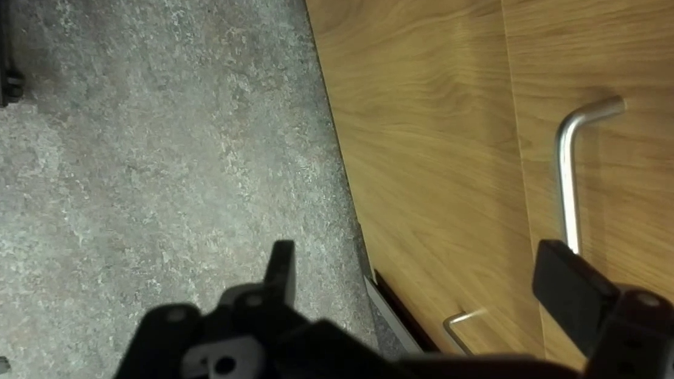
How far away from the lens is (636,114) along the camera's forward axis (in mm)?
193

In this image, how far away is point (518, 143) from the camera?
0.288 meters

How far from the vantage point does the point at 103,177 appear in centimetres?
83.3

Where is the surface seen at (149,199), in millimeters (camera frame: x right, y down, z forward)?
(-365, 20, 862)

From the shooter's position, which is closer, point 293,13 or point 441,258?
point 441,258

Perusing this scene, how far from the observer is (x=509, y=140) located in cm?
30.0

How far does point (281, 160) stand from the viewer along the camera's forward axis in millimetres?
905

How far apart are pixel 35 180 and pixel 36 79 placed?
182 mm

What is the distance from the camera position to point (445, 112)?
377mm

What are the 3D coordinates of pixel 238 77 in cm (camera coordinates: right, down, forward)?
(-18.7, -21.3, 84.8)

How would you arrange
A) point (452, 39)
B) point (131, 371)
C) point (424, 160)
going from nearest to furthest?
point (131, 371), point (452, 39), point (424, 160)

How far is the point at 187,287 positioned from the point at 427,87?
717 mm

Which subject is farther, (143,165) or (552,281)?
(143,165)

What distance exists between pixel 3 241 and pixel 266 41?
616mm

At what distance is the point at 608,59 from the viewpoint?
0.198 meters

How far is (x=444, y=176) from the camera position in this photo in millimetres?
417

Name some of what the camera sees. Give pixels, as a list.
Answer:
- silver bar handle (568, 185)

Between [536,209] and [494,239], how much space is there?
0.242ft
